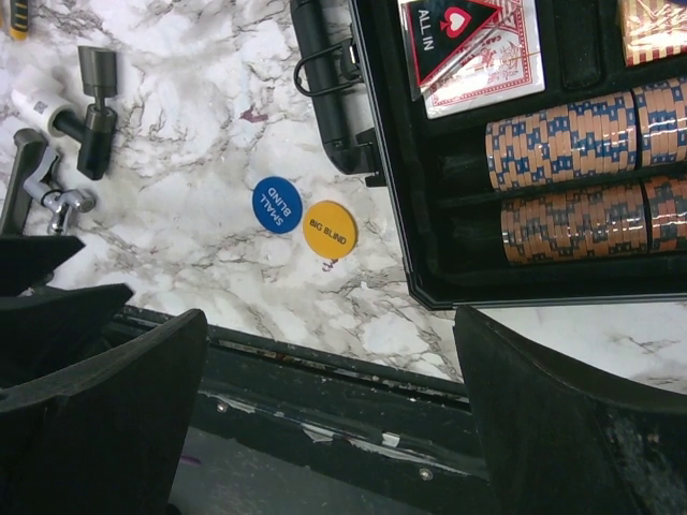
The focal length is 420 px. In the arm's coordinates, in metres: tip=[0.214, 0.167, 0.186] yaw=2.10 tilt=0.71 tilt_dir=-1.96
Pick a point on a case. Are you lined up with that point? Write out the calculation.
Case: pixel (413, 150)
Where the gripper would land, going straight down: (438, 227)
Error right in the image ~ -0.015 m
Error up in the image ~ 0.047 m
Image right, in the arm's axes = (cos(yaw), sin(yaw)) = (cos(2.10), sin(2.10)) = (-0.505, 0.863)
Image up, in the arm's axes = (-sin(yaw), cos(yaw)) = (-0.863, -0.505)
Move = error right * image right + error up * image up = -0.015 * (-0.505, 0.863) + 0.047 * (-0.863, -0.505) = (-0.033, -0.037) m
Goal = tip + move = (0.214, 0.167) + (-0.033, -0.037) = (0.181, 0.130) m
Length of the move = sqrt((-0.033)**2 + (-0.037)**2) = 0.050 m
Lined up (within 0.02 m)? 0.050 >= 0.02, so no
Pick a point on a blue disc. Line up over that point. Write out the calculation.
Blue disc: pixel (277, 206)
Where the gripper would land, going straight down: (438, 227)
Error right in the image ~ -0.146 m
Error up in the image ~ -0.004 m
Image right, in the arm's axes = (cos(yaw), sin(yaw)) = (cos(2.10), sin(2.10)) = (-0.505, 0.863)
Image up, in the arm's axes = (-sin(yaw), cos(yaw)) = (-0.863, -0.505)
Move = error right * image right + error up * image up = -0.146 * (-0.505, 0.863) + (-0.004) * (-0.863, -0.505) = (0.077, -0.124) m
Goal = tip + move = (0.214, 0.167) + (0.077, -0.124) = (0.291, 0.043) m
Length of the move = sqrt(0.077**2 + (-0.124)**2) = 0.146 m
Lined up to begin with (within 0.02 m)? 0.146 >= 0.02, so no
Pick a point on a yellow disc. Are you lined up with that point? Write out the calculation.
Yellow disc: pixel (330, 230)
Where the gripper would land, going straight down: (438, 227)
Error right in the image ~ -0.096 m
Error up in the image ~ -0.019 m
Image right, in the arm's axes = (cos(yaw), sin(yaw)) = (cos(2.10), sin(2.10)) = (-0.505, 0.863)
Image up, in the arm's axes = (-sin(yaw), cos(yaw)) = (-0.863, -0.505)
Move = error right * image right + error up * image up = -0.096 * (-0.505, 0.863) + (-0.019) * (-0.863, -0.505) = (0.065, -0.073) m
Goal = tip + move = (0.214, 0.167) + (0.065, -0.073) = (0.279, 0.094) m
Length of the move = sqrt(0.065**2 + (-0.073)**2) = 0.098 m
Lined up (within 0.02 m)? 0.098 >= 0.02, so no
